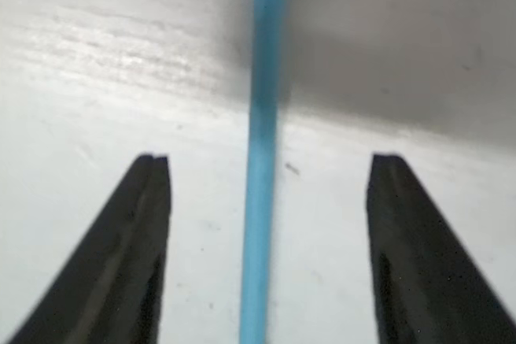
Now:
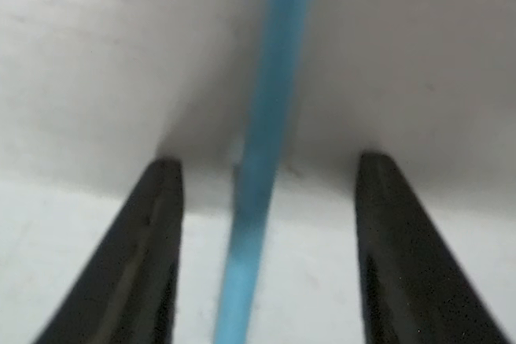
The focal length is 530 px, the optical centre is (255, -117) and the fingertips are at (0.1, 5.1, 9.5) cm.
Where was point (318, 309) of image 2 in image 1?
[325, 308]
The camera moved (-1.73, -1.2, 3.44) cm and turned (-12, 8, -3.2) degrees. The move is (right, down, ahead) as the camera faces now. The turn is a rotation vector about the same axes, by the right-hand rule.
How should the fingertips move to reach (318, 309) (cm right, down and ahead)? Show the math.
Match in image 1: (325, 308)
Lens distortion: small
Corrected for the turn = (325, 308) rotated by (12, -8, 3.2) degrees = (228, 149)
Parallax in y = 149 - 309 = -160 px
Pixels from centre = 149 - (-117) = 266 px
Depth = (focal length * move down - pixels from centre * move ahead) / parallax = (530 * (-1.2) - 266 * 3.44) / (-160) = (-636 - 915.04) / (-160) = -1551.04 / (-160) = 9.7 cm
Right of the camera ~ 1.1 cm
Down from the camera ~ 7.3 cm
From the fingertips = (right, down, depth) - fingertips = (1.1, 7.3, 9.7) - (0.1, 5.1, 9.5) = (1.0, 2.2, 0.2) cm
Is that point where the fingertips would close? no
